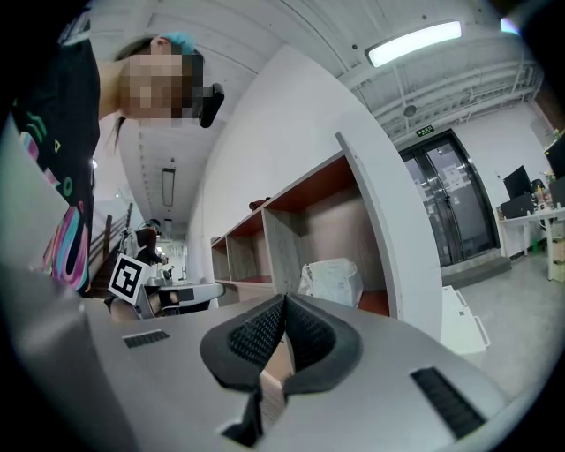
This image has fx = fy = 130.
Question: Could you check if the point at 294,290 is closer to the camera than 16cm? Write 1 for yes and 0 for no.
Answer: 0

Question: Need depth of the point at 337,245 from the camera.
Answer: About 34.5cm.

Question: Camera-to-point at 230,158 range?
Answer: About 108.4cm.

